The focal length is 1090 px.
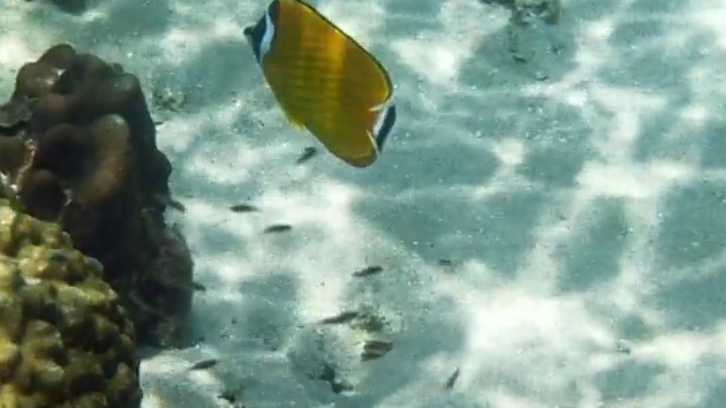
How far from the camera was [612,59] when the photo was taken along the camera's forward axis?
7.21m

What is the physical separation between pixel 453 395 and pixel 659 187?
199 cm

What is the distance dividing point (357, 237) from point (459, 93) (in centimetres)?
143

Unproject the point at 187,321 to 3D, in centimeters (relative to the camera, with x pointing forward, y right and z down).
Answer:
(542, -86, 58)

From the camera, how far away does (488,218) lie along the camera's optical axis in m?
6.19

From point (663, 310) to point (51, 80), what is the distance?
3.40 metres

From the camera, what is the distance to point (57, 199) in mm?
4941

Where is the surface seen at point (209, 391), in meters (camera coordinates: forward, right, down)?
(5.08, -0.71, 0.87)

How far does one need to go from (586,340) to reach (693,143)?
1718mm

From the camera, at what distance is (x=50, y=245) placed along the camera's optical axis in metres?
4.18

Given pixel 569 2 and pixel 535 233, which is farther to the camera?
pixel 569 2

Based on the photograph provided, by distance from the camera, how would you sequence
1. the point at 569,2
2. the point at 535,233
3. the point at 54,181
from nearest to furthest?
1. the point at 54,181
2. the point at 535,233
3. the point at 569,2

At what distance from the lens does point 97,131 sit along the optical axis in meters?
5.17

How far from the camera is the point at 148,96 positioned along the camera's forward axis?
6606 mm

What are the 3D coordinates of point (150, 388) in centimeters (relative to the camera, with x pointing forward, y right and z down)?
(502, -97, 85)

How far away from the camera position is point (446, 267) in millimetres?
5913

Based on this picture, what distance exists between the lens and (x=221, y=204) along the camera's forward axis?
6.10 m

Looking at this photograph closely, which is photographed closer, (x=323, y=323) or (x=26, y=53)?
(x=323, y=323)

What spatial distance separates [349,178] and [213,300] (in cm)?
118

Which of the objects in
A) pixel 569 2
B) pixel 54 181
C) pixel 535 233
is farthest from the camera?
pixel 569 2

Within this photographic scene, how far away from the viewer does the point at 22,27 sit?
6.74 metres

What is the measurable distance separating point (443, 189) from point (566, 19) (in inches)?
75.0
